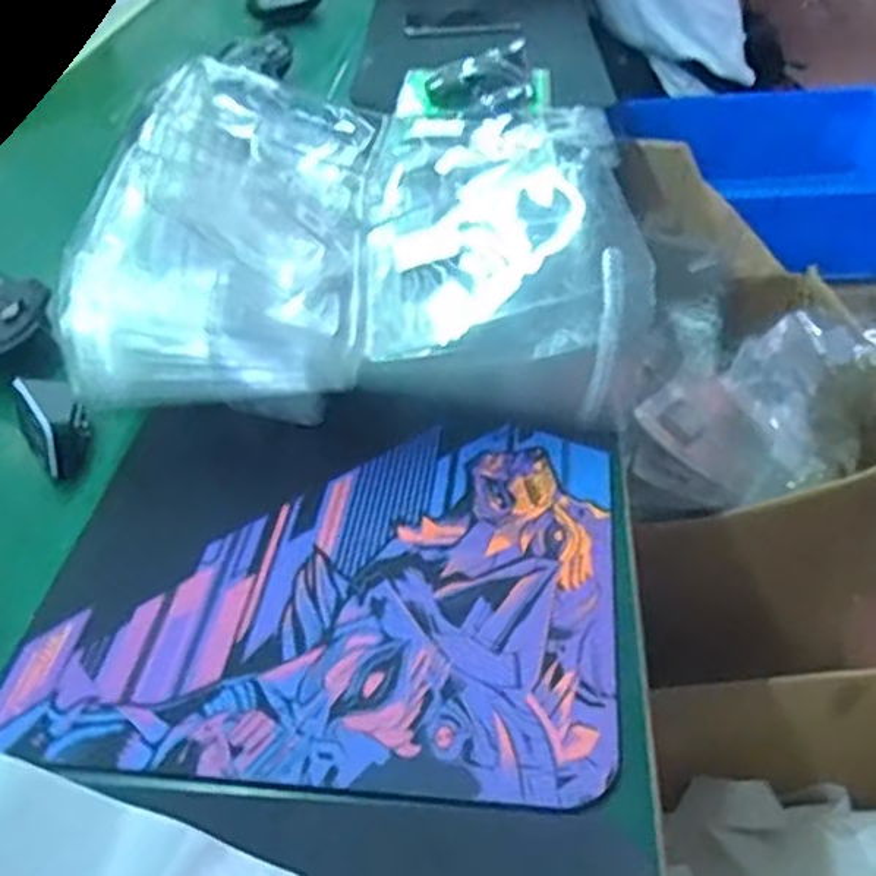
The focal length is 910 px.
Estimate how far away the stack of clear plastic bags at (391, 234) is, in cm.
65.7
